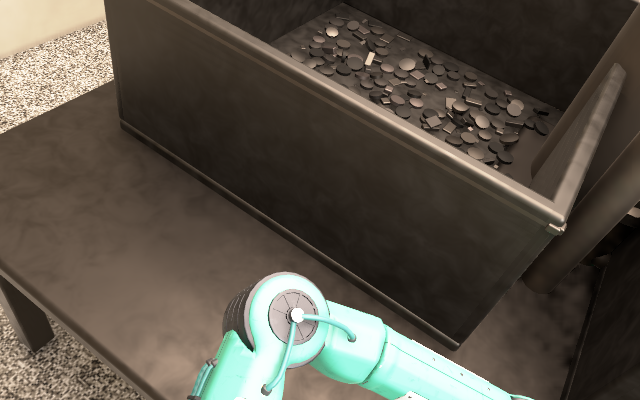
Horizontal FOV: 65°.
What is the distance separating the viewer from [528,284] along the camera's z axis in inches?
47.22

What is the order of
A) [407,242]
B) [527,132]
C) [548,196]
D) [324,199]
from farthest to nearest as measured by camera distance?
[527,132] > [324,199] > [407,242] > [548,196]

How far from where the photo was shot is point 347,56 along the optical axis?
1.674 m

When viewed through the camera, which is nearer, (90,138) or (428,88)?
(90,138)

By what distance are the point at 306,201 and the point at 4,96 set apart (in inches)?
82.06

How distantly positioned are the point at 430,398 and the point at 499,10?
141.4 cm

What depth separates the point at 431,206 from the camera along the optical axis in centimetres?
85.7

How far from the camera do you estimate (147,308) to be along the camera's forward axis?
0.987 meters

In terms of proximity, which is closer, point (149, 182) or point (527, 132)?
point (149, 182)

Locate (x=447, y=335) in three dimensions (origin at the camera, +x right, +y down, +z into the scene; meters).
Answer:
(0.258, 0.275, 1.022)

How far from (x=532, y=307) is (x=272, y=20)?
1.112 meters

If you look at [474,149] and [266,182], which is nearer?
[266,182]

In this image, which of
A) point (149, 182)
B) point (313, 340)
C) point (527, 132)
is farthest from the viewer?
point (527, 132)

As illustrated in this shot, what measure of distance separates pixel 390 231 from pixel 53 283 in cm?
66.3

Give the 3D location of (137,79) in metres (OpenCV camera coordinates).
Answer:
(-0.411, -0.271, 1.135)

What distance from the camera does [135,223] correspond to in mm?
1117

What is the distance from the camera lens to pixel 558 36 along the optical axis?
1575 millimetres

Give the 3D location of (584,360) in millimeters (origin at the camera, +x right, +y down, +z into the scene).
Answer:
(531, 322, 1012)

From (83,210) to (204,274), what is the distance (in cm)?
31.4

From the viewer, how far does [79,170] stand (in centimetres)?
118.8

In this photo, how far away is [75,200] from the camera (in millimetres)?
1128

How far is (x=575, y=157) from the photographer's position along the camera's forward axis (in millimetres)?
844

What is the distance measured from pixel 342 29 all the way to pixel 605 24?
0.829 metres
